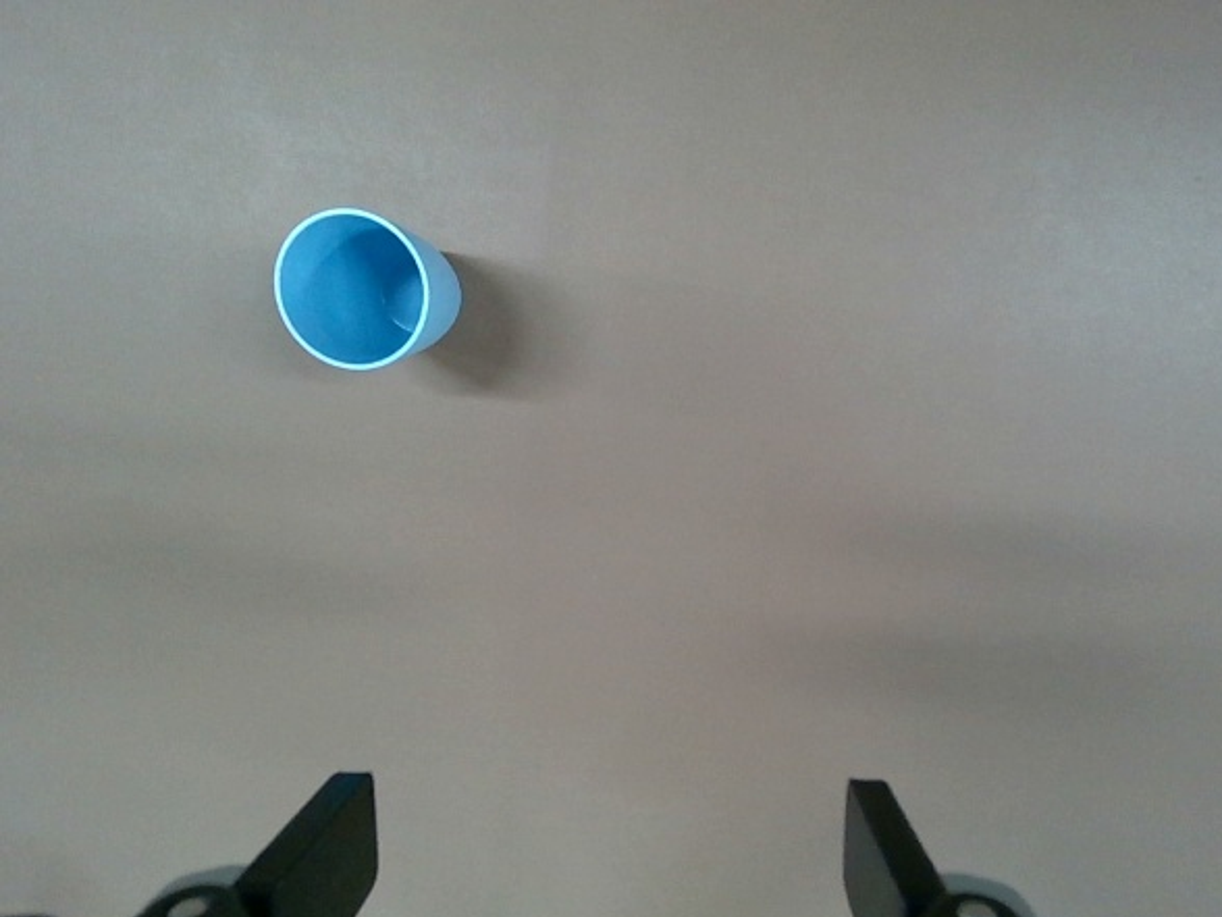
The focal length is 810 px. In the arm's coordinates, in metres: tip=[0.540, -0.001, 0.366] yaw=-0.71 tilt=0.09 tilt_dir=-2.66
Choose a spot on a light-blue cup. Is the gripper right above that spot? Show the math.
Light-blue cup: at (366, 292)
Spot straight below the gripper: (667, 480)
Offset right in the image ≈ -0.179 m
Offset up in the image ≈ 0.121 m
Image right, in the arm's axes = (cos(yaw), sin(yaw)) = (cos(-0.71), sin(-0.71)) = (0.758, -0.652)
Image up, in the arm's axes = (-sin(yaw), cos(yaw)) = (0.652, 0.758)
Move = offset right * image right + offset up * image up = -0.179 * (0.758, -0.652) + 0.121 * (0.652, 0.758) = (-0.057, 0.208) m
Target = tip + move = (0.540, -0.001) + (-0.057, 0.208) = (0.483, 0.207) m
Distance to move = sqrt((-0.057)^2 + 0.208^2) = 0.216 m
Lined up (within 0.02 m)? 0.216 >= 0.02, so no
